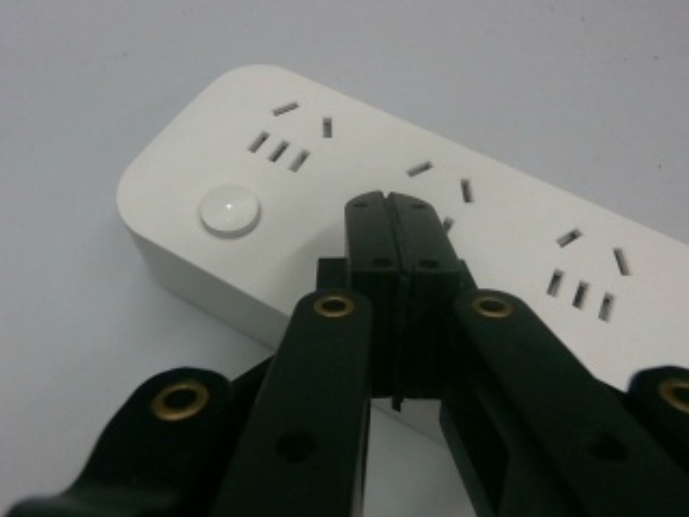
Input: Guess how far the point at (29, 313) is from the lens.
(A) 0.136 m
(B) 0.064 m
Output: A
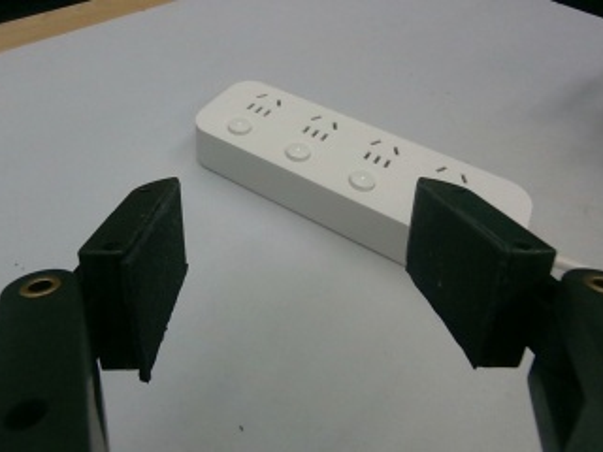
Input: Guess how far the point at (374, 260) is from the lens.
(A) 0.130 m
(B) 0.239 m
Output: B
